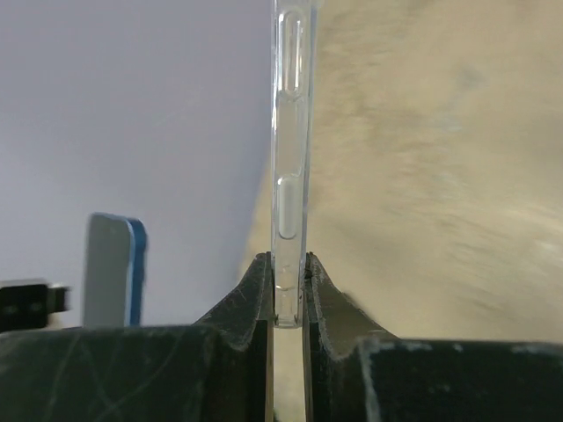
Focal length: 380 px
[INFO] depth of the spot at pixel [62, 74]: 55 cm.
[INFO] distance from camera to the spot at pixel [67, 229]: 63 cm.
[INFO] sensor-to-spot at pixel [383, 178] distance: 39 cm.
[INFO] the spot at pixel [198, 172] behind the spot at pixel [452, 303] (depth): 37 cm.
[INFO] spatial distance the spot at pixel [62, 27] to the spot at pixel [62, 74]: 6 cm.
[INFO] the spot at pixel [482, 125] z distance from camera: 29 cm.
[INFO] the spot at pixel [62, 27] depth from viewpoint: 53 cm.
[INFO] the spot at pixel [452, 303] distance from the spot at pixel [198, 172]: 48 cm.
